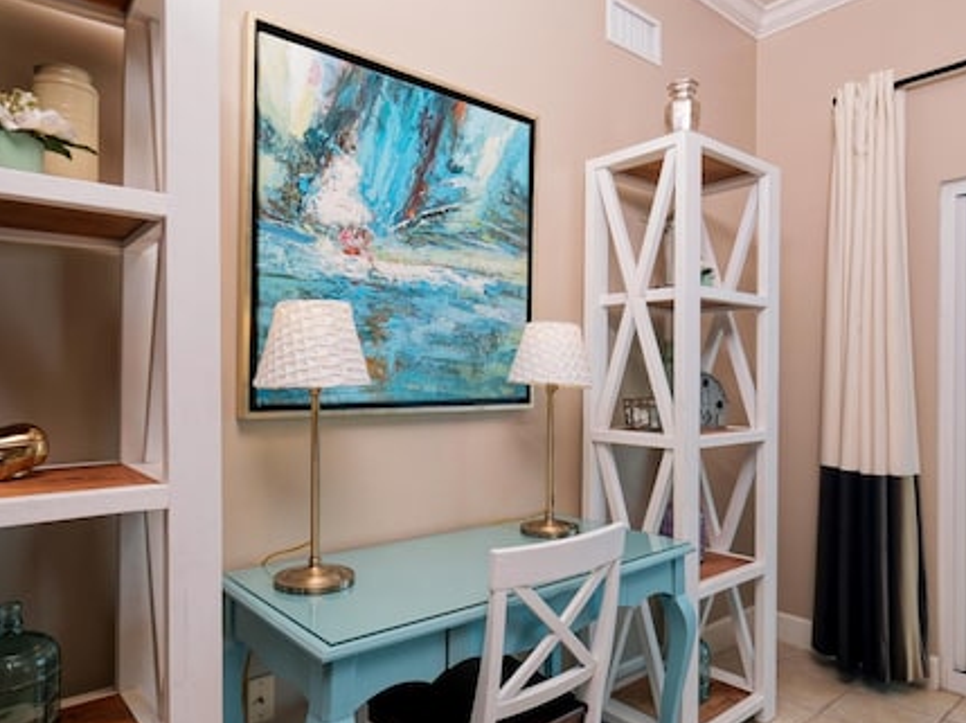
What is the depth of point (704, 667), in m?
2.39
